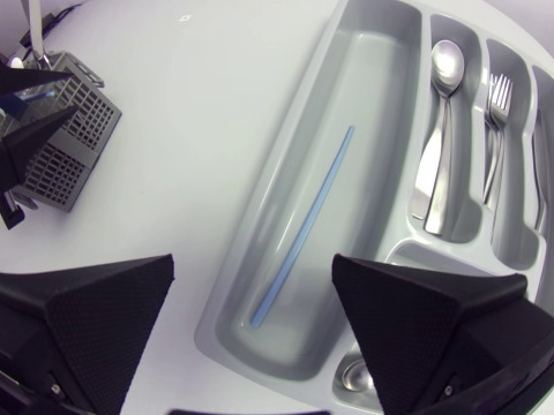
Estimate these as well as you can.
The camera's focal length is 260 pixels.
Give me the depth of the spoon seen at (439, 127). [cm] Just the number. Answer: 19.3
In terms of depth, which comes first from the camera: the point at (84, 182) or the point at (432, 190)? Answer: point at (432, 190)
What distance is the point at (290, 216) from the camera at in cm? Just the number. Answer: 19.7
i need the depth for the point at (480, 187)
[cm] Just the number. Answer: 15.7
